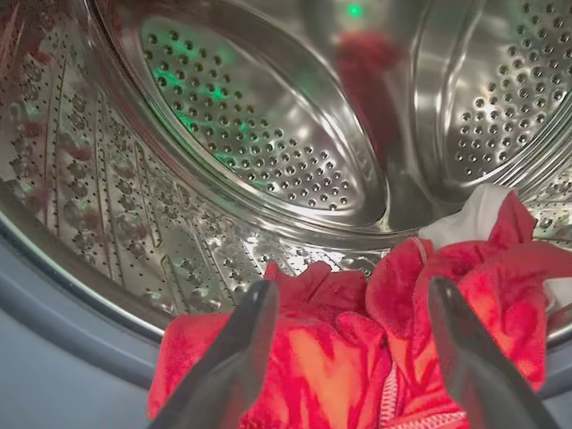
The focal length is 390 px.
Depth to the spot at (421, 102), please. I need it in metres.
0.375 metres.
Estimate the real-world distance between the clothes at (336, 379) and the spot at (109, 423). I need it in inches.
3.7 inches.
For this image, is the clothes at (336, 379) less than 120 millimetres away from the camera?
No.
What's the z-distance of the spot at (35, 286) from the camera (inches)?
7.0 inches.
